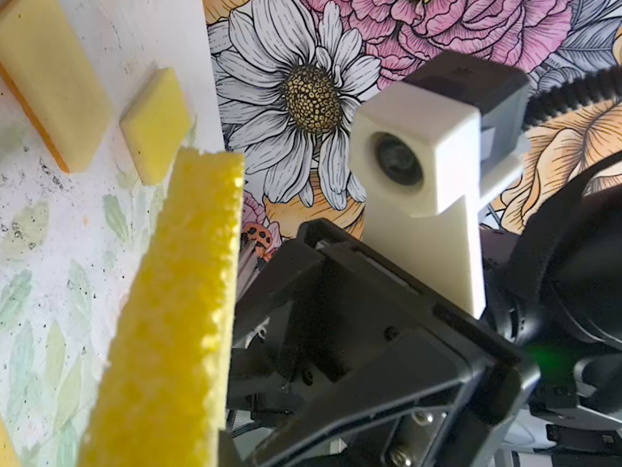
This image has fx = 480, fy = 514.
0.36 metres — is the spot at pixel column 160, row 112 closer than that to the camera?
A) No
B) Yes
A
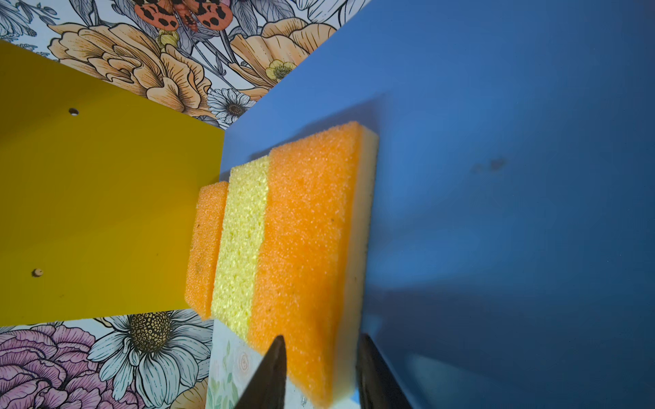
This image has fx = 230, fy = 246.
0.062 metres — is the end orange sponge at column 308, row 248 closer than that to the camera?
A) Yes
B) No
B
